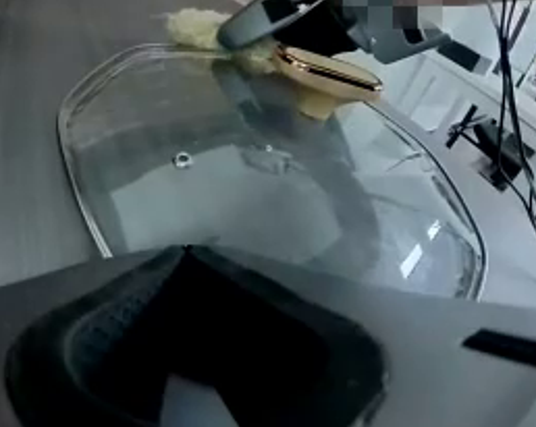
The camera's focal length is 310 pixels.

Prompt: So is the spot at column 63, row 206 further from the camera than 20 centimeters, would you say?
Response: No

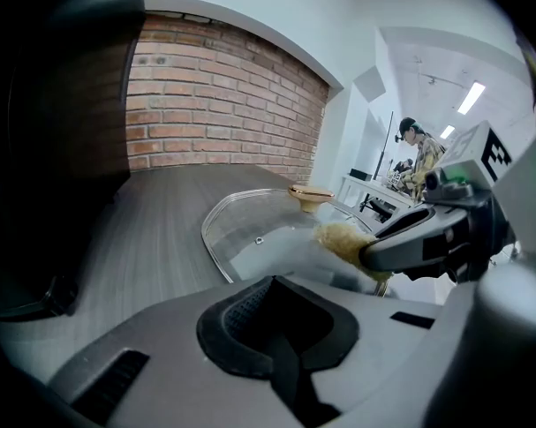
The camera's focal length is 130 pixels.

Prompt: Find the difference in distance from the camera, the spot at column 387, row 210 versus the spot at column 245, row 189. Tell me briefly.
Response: About 116.3 centimeters further away.

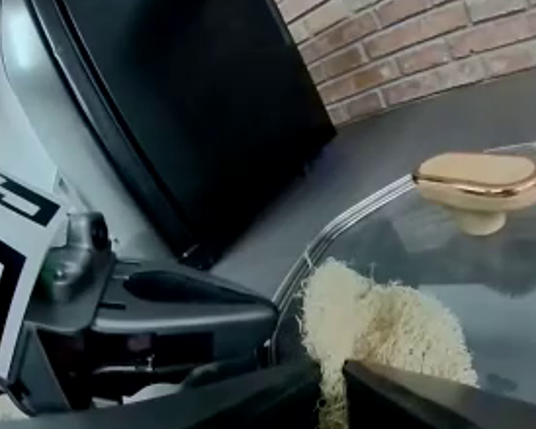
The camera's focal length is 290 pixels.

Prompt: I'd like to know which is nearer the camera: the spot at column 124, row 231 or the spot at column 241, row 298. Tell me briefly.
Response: The nearer one is the spot at column 241, row 298.

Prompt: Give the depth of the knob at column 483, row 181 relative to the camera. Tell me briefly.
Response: Looks like 10.4 centimeters.

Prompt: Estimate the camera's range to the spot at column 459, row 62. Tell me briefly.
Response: Roughly 48.9 centimeters.

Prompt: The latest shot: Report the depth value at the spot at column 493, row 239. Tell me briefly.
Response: 15.7 centimeters from the camera.

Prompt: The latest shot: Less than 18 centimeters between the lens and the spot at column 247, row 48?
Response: No

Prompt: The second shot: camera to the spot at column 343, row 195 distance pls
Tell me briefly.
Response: It's roughly 110.3 centimeters from the lens.

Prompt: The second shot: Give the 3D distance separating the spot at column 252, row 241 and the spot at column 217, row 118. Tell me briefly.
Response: ~60.2 centimeters

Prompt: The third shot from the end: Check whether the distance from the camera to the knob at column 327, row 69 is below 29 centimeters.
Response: Yes

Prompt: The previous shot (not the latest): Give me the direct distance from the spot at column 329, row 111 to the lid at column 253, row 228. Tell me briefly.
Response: ~112.7 centimeters

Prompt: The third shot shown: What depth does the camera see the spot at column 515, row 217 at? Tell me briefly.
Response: Approximately 15.8 centimeters.

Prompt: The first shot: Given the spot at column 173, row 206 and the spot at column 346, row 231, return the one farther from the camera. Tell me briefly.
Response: The spot at column 346, row 231 sits farther back.

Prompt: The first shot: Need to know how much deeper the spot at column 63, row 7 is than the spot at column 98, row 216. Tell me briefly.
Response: The gap is 11.4 centimeters.

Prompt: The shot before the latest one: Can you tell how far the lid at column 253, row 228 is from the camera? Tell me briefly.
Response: Around 20.3 centimeters.

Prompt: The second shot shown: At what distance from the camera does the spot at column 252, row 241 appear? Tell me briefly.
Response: 17.6 centimeters or so.

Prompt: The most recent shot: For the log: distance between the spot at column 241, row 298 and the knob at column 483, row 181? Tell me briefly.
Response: Roughly 15.3 centimeters.

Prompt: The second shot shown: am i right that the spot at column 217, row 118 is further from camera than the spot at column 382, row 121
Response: No

